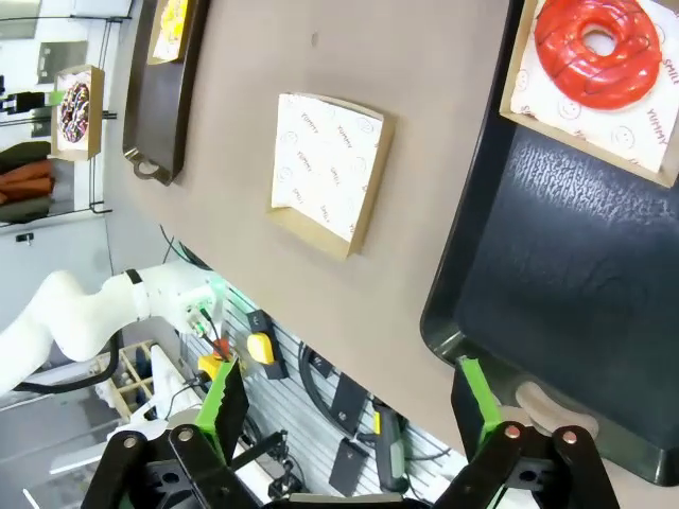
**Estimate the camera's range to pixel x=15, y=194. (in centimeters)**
254.7 cm

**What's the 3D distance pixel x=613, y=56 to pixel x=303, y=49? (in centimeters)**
32.4 cm

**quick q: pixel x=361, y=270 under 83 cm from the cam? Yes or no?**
yes

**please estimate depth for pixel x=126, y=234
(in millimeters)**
3191 mm

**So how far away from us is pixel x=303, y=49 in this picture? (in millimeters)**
390 mm

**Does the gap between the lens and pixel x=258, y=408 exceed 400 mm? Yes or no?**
yes

